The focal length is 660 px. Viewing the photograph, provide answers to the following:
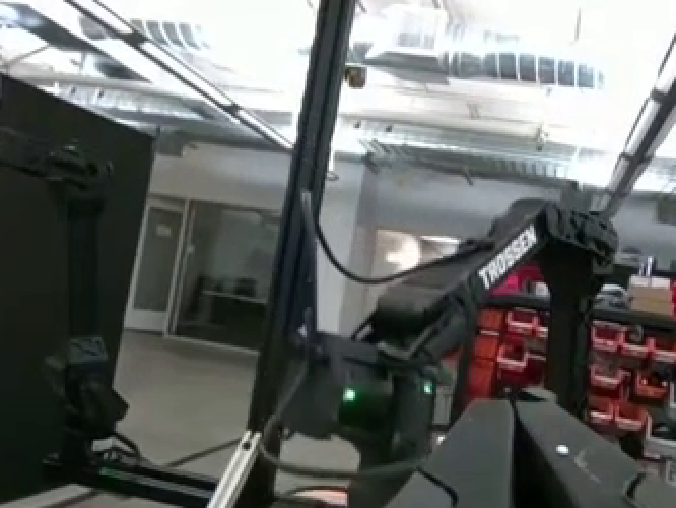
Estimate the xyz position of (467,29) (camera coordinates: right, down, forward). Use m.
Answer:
(0.743, -1.260, 3.718)

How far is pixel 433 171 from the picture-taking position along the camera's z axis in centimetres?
470.1

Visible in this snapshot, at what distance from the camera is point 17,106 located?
2.641 metres

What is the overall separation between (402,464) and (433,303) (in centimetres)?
12.5

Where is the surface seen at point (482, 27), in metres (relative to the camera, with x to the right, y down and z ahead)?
(0.827, -1.279, 3.728)

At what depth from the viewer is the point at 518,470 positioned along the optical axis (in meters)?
0.083

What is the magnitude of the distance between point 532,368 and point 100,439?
1581mm

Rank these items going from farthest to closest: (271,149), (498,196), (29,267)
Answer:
1. (271,149)
2. (498,196)
3. (29,267)

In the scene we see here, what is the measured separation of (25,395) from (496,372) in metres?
1.903

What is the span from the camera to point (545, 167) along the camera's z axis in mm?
4452

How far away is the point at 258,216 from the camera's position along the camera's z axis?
4910 mm

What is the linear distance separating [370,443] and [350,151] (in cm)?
436.9

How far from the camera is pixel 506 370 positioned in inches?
85.90

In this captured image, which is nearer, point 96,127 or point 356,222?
point 96,127

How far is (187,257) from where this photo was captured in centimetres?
497.2

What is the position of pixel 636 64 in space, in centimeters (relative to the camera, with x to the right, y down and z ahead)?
(163.9, -104.9, 346.7)

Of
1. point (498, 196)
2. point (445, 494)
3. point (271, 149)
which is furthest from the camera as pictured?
point (271, 149)

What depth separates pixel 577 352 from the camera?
68.2cm

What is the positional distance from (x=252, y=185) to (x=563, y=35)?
2.412 meters

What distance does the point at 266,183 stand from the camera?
193.97 inches

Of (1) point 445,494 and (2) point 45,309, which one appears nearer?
(1) point 445,494

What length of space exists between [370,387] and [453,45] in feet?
11.584

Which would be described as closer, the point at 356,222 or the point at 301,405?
the point at 301,405
